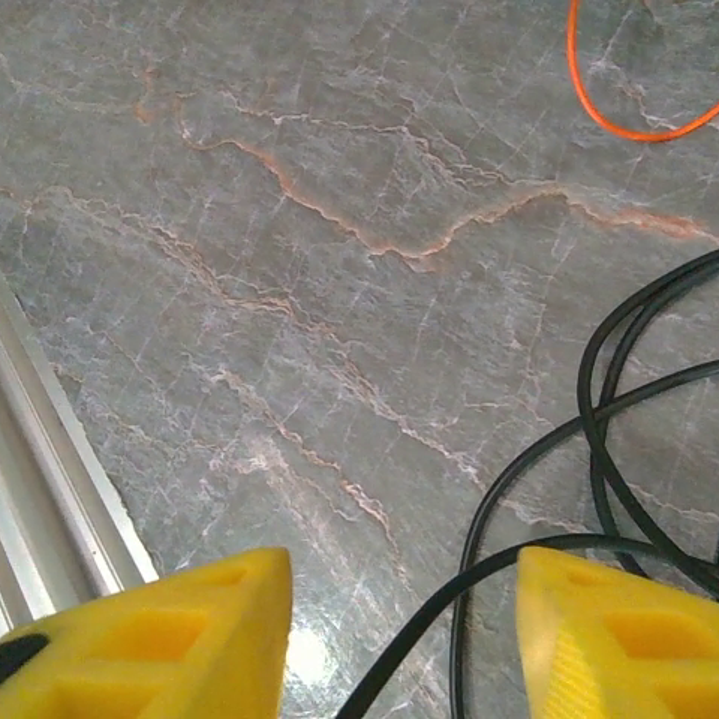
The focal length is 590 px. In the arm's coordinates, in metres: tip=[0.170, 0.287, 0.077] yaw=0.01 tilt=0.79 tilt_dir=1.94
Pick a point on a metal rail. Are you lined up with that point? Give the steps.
Metal rail: pixel (0, 451)
Going straight down, the gripper lands at: (485, 555)
Gap right in the image: about -0.180 m
Gap up in the image: about 0.033 m
Image right, in the arm's axes = (cos(yaw), sin(yaw)) = (cos(0.01), sin(0.01)) = (1.000, 0.010)
Image up, in the arm's axes = (-sin(yaw), cos(yaw)) = (-0.010, 1.000)
Move = gap right * image right + gap up * image up = -0.180 * (1.000, 0.010) + 0.033 * (-0.010, 1.000) = (-0.180, 0.031) m
Goal = tip + move = (0.170, 0.287) + (-0.180, 0.031) = (-0.010, 0.318) m
Distance to move = sqrt((-0.180)^2 + 0.031^2) = 0.183 m
Lined up (within 0.02 m)? 0.183 >= 0.02, so no
